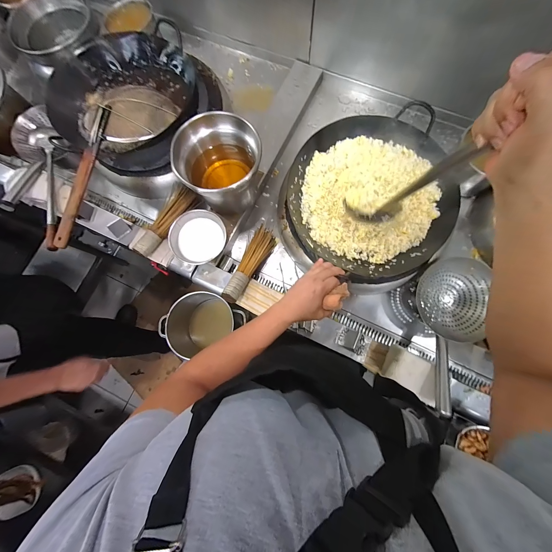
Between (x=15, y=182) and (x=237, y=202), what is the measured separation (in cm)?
73.3

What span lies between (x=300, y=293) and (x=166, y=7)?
144.8cm

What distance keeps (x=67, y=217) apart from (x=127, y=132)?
303 mm

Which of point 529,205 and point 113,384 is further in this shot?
point 113,384

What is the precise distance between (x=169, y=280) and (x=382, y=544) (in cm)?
153.6

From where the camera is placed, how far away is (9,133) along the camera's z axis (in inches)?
34.54

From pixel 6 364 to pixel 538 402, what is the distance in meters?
1.027

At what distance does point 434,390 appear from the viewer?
58.2 cm

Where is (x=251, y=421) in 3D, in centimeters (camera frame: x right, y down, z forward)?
(-2.3, 13.7, 22.1)

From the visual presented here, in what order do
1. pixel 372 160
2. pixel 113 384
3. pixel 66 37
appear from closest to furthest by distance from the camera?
pixel 372 160 < pixel 66 37 < pixel 113 384

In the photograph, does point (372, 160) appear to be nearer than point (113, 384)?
Yes

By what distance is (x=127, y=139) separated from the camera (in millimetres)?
698

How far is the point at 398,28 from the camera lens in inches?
29.76

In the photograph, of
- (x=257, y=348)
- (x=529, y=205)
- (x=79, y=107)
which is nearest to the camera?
(x=529, y=205)

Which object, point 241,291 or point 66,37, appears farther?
point 66,37

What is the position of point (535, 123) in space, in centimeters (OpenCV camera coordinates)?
(19.7, -11.6, 17.8)

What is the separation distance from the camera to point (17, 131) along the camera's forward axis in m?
0.864

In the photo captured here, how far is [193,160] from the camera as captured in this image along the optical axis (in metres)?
0.676

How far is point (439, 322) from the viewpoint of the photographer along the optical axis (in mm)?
704

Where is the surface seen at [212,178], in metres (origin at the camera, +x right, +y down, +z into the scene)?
(-0.205, -0.314, 0.760)

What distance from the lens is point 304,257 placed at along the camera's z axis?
0.727 m

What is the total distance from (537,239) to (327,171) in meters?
0.524

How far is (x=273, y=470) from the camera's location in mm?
179
